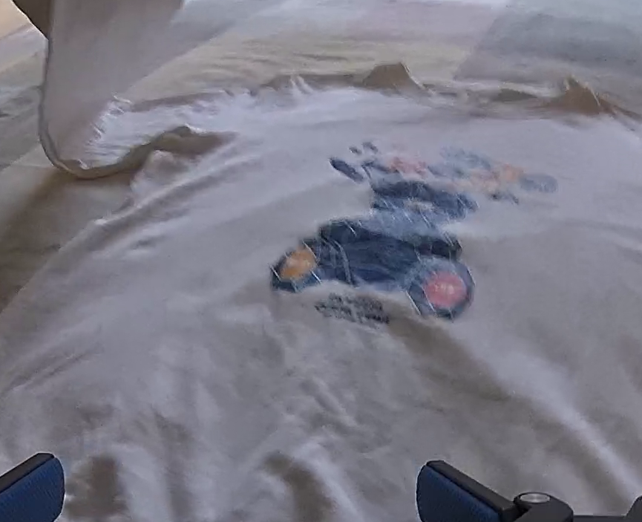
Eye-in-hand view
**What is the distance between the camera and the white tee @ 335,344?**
25.0 cm

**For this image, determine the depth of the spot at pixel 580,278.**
26.8 cm

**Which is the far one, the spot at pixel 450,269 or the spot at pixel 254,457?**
The spot at pixel 450,269

